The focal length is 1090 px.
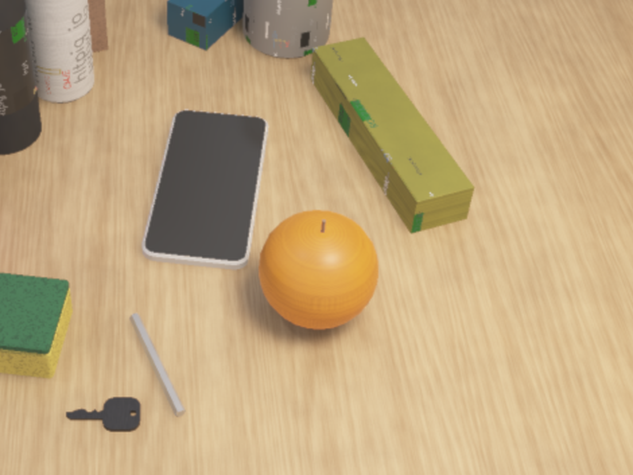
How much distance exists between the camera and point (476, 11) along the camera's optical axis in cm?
99.7

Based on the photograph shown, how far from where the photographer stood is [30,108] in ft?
2.67

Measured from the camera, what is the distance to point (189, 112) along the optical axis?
863 mm

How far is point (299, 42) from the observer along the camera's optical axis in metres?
0.91

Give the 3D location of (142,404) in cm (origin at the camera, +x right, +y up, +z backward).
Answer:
(-10.9, -10.5, -68.5)

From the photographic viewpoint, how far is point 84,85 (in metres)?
0.87

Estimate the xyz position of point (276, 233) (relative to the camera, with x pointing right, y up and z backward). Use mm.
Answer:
(-26, 3, -709)

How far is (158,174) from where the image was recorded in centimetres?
82.4

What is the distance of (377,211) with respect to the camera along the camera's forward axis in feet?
2.67

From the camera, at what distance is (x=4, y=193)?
799mm

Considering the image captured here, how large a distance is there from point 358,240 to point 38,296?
20.9 cm

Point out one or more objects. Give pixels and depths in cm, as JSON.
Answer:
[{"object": "can", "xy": [57, 14], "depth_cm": 80.3}, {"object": "box", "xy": [391, 136], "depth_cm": 82.1}]
